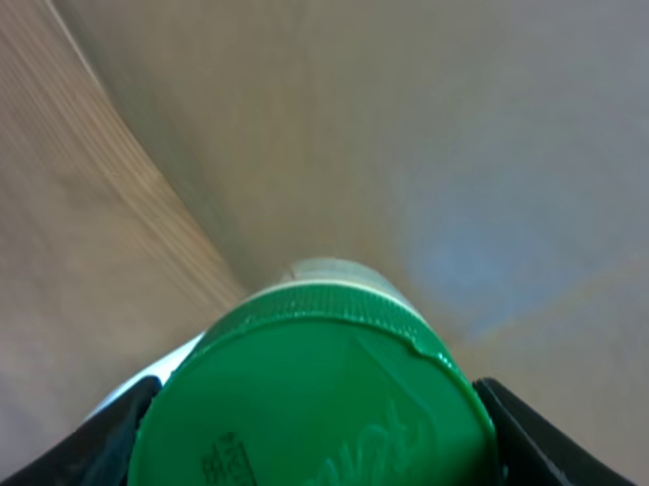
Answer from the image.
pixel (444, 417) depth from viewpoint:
7.0 cm
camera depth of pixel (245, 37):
31.6 cm
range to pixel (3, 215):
28.9 cm
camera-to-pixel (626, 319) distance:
21.7 cm
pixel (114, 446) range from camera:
6.6 cm
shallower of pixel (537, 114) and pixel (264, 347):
pixel (264, 347)
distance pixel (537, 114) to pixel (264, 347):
20.1 cm
